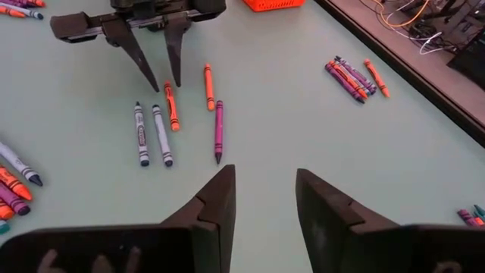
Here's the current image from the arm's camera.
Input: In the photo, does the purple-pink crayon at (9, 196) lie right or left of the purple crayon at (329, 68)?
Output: Left.
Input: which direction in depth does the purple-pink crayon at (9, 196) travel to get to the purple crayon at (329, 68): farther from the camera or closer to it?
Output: Farther.
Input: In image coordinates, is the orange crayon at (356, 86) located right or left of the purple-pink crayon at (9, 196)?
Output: Right.
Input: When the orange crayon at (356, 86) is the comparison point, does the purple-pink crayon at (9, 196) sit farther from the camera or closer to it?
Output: Closer.
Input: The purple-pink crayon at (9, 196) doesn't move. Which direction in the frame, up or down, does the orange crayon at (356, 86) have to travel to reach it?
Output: Down.
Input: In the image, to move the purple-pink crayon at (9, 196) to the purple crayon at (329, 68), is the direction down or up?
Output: Up.
